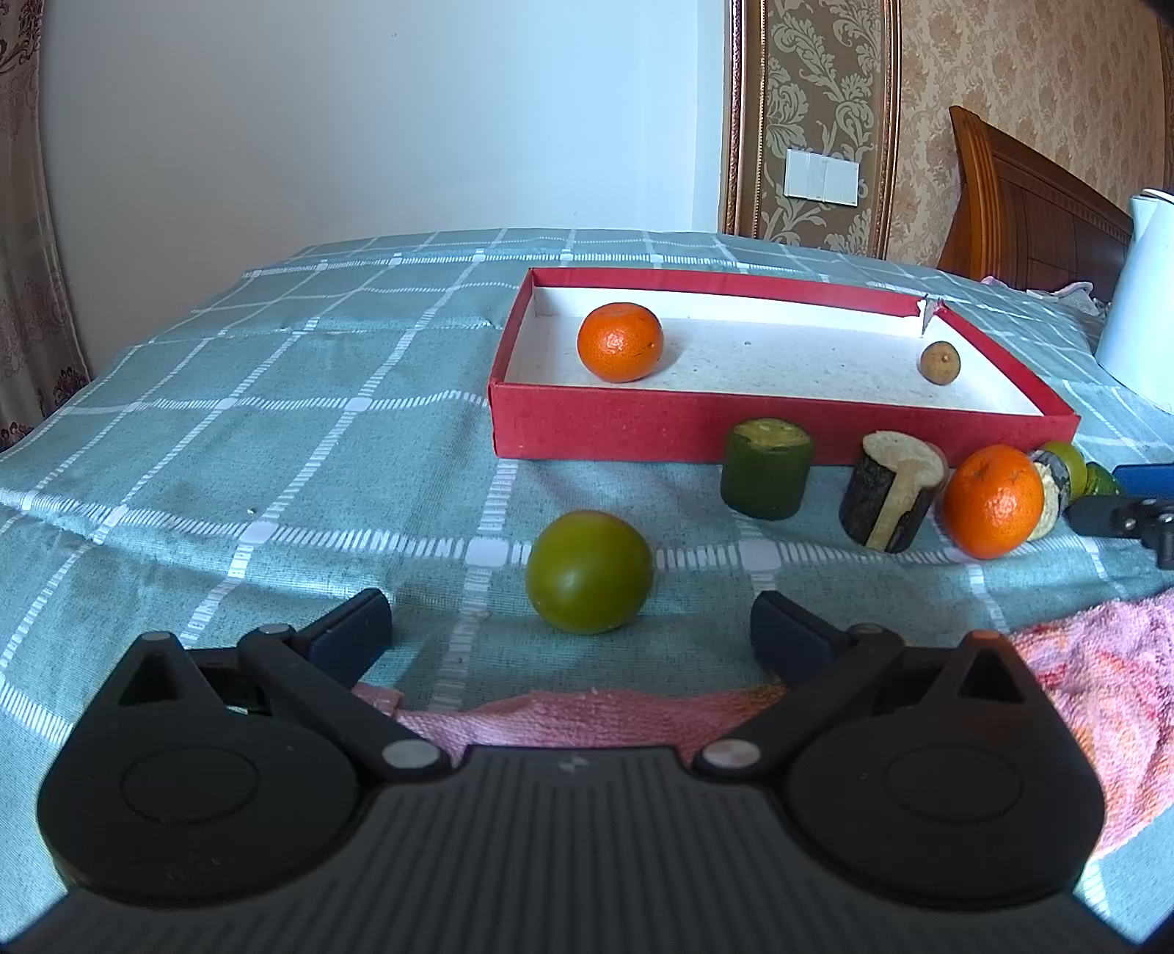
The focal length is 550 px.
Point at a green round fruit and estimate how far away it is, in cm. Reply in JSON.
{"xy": [588, 571], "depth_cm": 13.6}
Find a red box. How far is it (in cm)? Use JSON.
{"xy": [817, 356], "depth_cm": 32.1}
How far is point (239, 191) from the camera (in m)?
0.712
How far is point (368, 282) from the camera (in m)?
0.466
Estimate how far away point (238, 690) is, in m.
0.082
